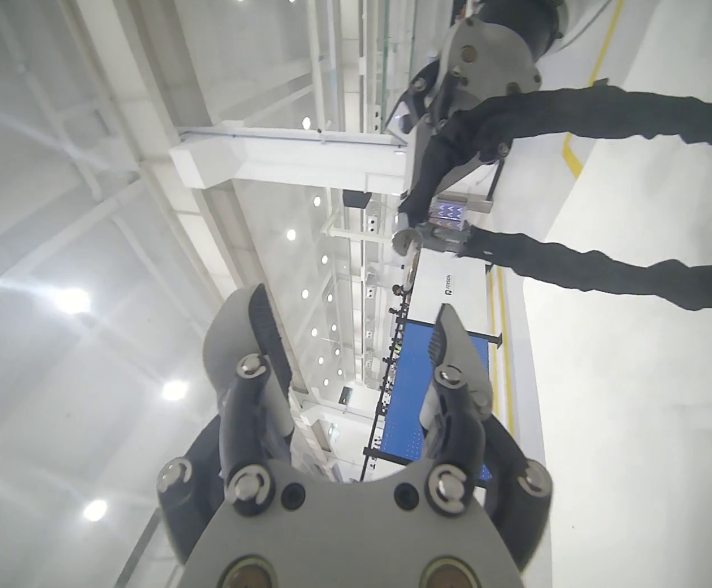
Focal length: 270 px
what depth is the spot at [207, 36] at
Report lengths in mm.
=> 3104 mm.
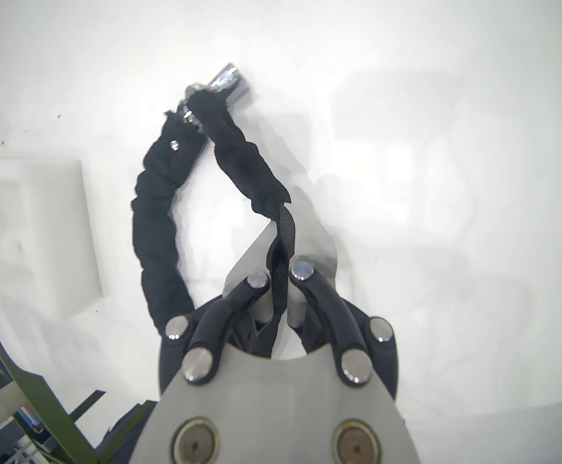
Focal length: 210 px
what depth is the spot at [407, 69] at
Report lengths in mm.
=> 118 mm.
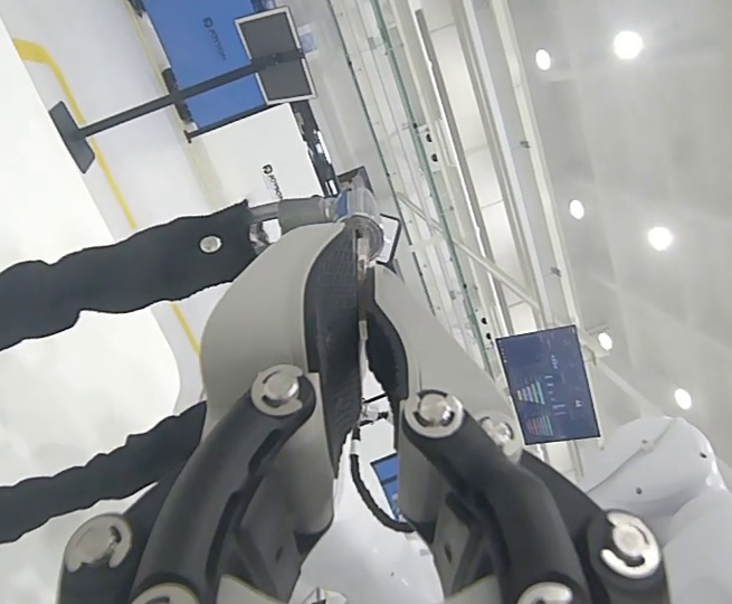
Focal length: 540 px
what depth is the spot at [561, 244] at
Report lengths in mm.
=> 5224 mm.
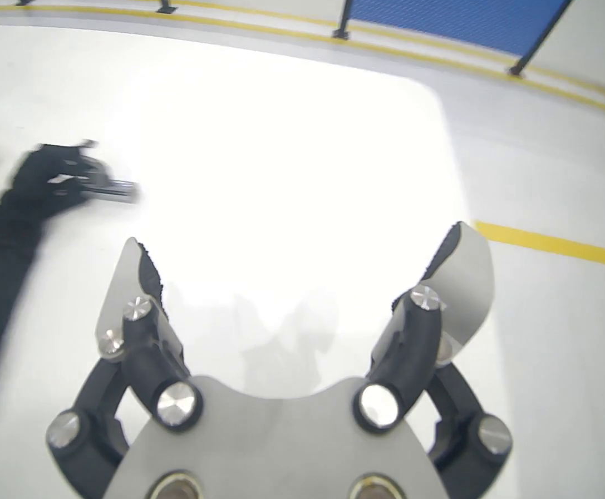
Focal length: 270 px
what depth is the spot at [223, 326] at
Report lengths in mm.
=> 203 mm.
